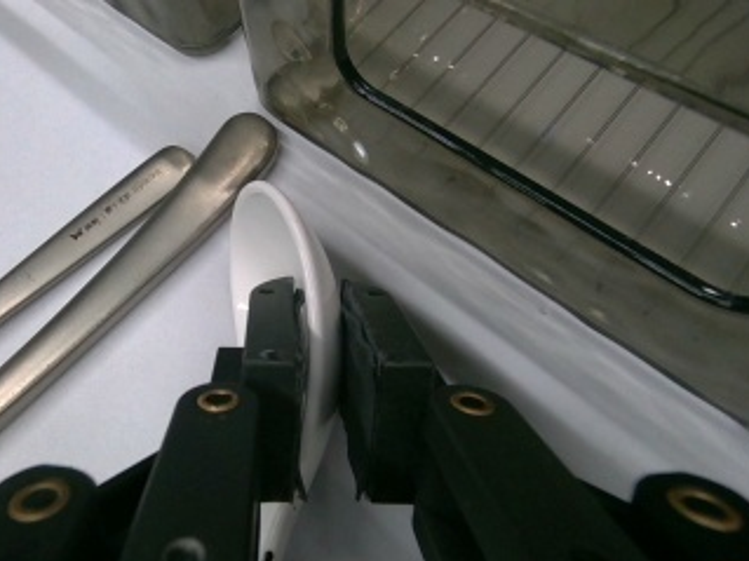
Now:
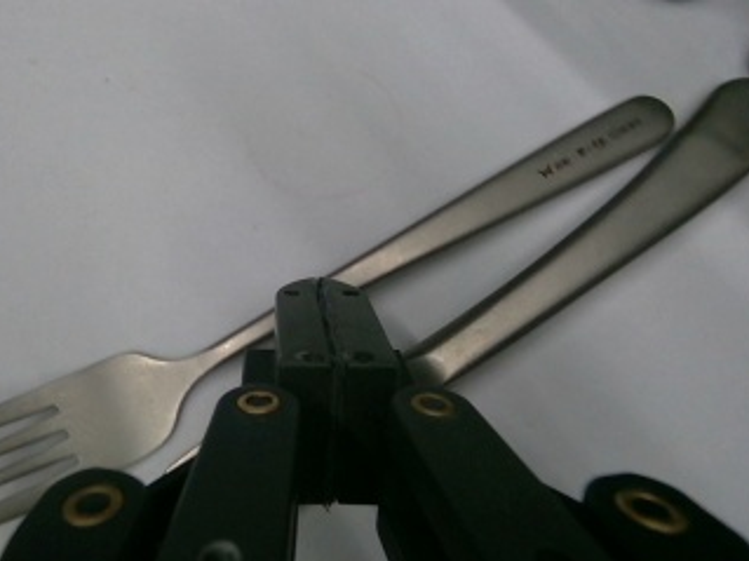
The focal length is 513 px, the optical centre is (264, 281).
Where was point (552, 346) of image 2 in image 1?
[81, 391]
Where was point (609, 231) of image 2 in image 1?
[119, 277]
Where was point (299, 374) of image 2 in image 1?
on the gripper
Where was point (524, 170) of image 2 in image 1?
[62, 237]
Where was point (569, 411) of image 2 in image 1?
[91, 450]
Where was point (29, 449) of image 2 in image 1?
out of view
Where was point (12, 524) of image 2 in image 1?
out of view
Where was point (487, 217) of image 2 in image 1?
[29, 287]
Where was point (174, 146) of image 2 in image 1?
out of view
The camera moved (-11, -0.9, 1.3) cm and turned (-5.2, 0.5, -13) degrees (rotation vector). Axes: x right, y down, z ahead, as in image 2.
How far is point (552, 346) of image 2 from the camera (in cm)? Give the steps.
Match in image 1: (81, 391)
Lens distortion: small
Corrected for the turn = (81, 391) rotated by (5.2, -0.5, 13) degrees = (63, 300)
Disparity in x = 63 - 552 = -489 px
Pixels from centre = 63 - 264 = -201 px
Depth = (focal length * move right - pixels from centre * move ahead) / disparity = (513 * (-11) - (-201) * 1.3) / (-489) = (-5643 - (-261.3)) / (-489) = -5381.7 / (-489) = 11.0 cm
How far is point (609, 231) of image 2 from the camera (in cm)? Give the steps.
Match in image 1: (119, 277)
Lens distortion: small
Corrected for the turn = (119, 277) rotated by (5.2, -0.5, 13) degrees = (123, 197)
Disparity in x = 123 - 609 = -486 px
Pixels from centre = 123 - 264 = -141 px
Depth = (focal length * move right - pixels from centre * move ahead) / disparity = (513 * (-11) - (-141) * 1.3) / (-486) = (-5643 - (-183.3)) / (-486) = -5459.7 / (-486) = 11.2 cm
